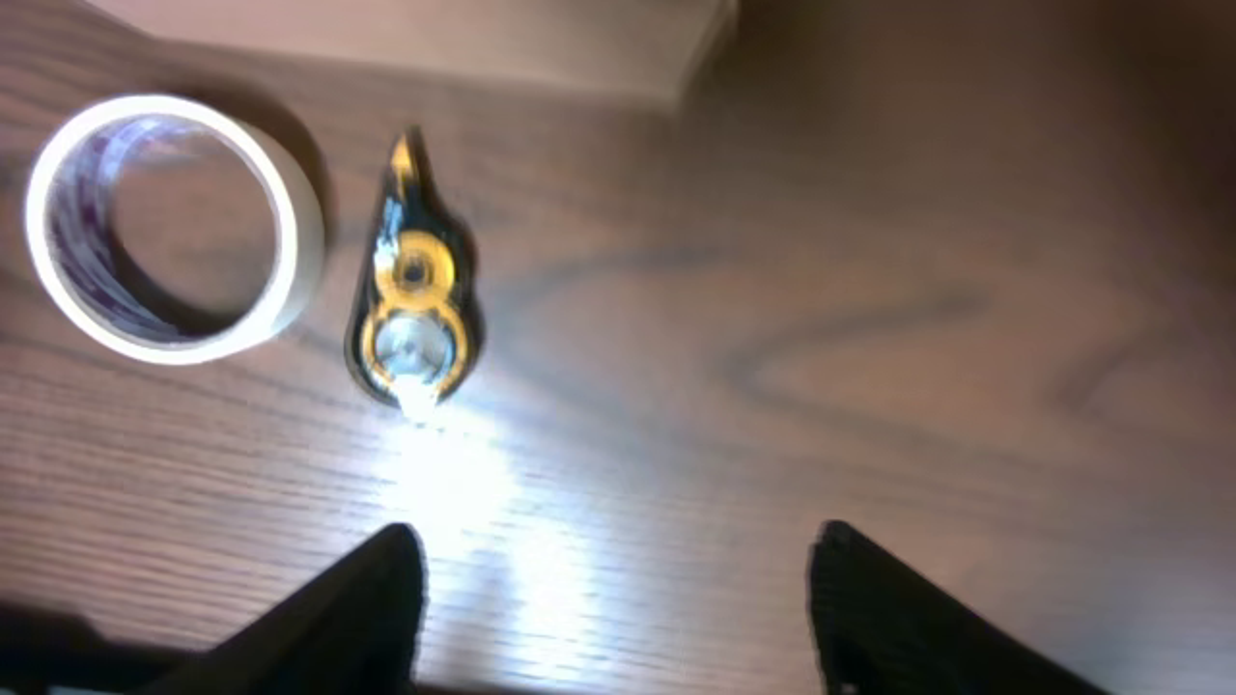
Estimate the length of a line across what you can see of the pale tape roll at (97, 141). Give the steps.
True size ≈ 9.0 cm
Edge pixels: (173, 97), (173, 363)
Size in pixels = 363 - 97 = 266 px
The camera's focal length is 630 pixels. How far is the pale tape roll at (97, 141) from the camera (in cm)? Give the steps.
Depth = focal length · true size / size in pixels = 630 · 9.0 / 266 = 21.3 cm
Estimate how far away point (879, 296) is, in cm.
24.8
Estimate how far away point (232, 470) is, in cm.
24.9
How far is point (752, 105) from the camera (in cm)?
23.6
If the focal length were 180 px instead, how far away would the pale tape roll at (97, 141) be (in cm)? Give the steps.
Depth = focal length · true size / size in pixels = 180 · 9.0 / 266 = 6.1 cm
